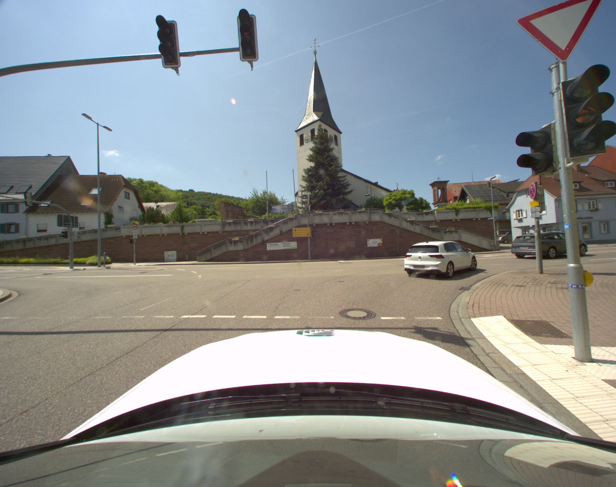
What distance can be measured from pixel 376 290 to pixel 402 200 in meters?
27.0

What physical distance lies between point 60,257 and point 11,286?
25.2 m

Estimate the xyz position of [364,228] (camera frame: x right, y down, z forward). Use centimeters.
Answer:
(596, -153, 2650)

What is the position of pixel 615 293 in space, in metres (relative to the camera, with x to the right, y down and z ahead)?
(6.92, 1.15, 5.26)

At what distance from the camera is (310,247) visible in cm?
2649

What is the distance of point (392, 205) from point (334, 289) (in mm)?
29574

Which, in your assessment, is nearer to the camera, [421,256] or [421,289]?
[421,289]

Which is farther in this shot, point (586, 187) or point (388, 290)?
point (586, 187)

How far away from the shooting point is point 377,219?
2637 cm

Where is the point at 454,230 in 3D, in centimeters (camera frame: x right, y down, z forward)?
(1612, -132, 2613)

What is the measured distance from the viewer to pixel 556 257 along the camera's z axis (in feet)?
46.5

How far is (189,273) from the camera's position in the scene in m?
13.7

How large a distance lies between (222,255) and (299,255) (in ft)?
29.5

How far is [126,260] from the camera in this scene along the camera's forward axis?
29.1 m

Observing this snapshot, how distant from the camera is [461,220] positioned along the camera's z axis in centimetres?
2889

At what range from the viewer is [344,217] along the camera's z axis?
25.9 meters

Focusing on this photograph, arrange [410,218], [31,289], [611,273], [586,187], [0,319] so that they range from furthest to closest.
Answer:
[586,187], [410,218], [31,289], [611,273], [0,319]

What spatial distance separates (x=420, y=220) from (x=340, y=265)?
1840 centimetres

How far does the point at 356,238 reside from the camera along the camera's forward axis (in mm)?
26524

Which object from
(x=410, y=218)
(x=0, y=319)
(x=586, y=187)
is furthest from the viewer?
(x=586, y=187)

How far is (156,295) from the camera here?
7.51m

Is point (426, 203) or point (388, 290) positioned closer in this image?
point (388, 290)

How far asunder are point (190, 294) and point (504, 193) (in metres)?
52.9
